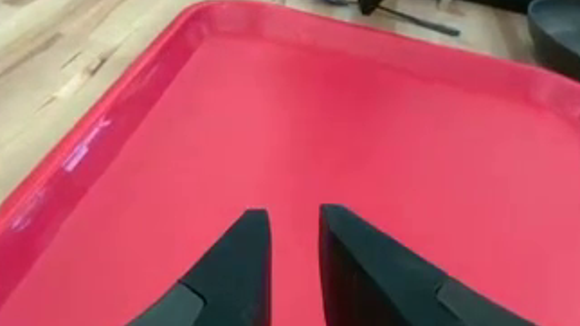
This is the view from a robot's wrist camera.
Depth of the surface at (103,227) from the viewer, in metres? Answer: Roughly 0.290 metres.
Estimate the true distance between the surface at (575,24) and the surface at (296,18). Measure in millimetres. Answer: They're about 367 millimetres apart.
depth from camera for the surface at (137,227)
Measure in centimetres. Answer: That's 29.6 centimetres.
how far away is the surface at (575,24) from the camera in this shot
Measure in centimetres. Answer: I'd estimate 69.5 centimetres.
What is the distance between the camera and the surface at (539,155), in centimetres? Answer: Its depth is about 45.0 centimetres.
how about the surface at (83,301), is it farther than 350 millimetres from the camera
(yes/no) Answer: no
